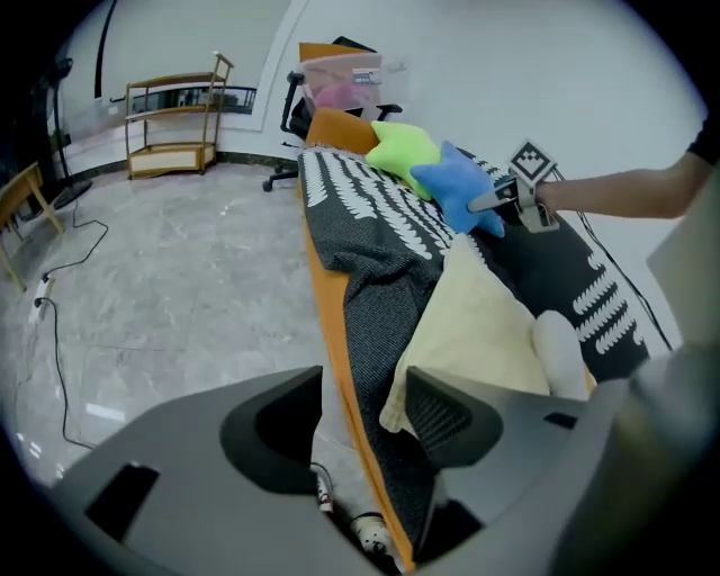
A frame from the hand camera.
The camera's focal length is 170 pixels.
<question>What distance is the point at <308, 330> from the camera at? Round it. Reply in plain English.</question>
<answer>The estimated depth of the point at <308, 330> from the camera is 50 centimeters.</answer>
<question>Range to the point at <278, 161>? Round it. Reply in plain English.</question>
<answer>The point at <278, 161> sits 111 centimeters from the camera.</answer>
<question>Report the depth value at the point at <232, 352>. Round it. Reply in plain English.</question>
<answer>Along the camera's viewing axis, the point at <232, 352> is 37 centimeters out.</answer>
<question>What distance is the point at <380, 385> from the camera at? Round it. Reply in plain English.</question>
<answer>In this image, the depth of the point at <380, 385> is roughly 13 centimeters.</answer>
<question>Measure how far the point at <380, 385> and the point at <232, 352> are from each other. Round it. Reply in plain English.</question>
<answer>Taking depth into account, the point at <380, 385> and the point at <232, 352> are 44 centimeters apart.</answer>
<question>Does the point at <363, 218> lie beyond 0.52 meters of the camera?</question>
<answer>no</answer>
